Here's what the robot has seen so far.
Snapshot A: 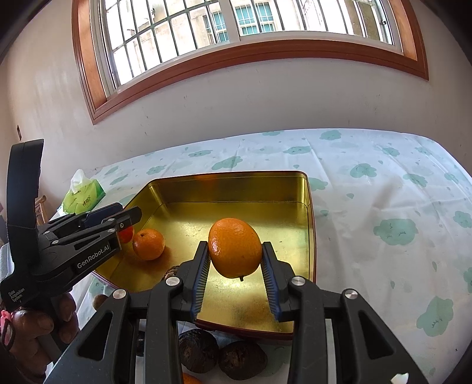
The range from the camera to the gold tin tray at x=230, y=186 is 25 cm.
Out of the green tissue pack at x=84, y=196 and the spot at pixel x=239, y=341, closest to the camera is the spot at pixel x=239, y=341.
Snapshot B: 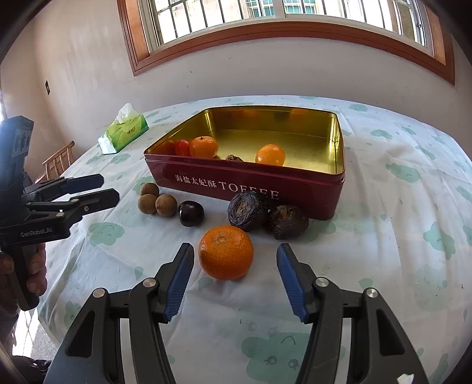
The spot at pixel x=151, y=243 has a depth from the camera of 17 cm.
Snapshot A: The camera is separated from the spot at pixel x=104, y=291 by 17 cm.
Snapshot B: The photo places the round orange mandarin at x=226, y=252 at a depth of 12 cm.
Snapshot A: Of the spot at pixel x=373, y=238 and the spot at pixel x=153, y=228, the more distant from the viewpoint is the spot at pixel x=153, y=228.
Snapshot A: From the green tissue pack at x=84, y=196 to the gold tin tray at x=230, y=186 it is 39 cm.
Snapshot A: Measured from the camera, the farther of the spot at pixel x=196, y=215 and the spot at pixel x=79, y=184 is the spot at pixel x=79, y=184.
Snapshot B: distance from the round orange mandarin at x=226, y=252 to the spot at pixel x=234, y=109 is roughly 27 cm
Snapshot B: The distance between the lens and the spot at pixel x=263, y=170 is 15 cm.
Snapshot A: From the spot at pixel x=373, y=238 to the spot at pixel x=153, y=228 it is 30 cm.
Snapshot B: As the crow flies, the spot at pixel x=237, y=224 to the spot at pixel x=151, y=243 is 9 cm.
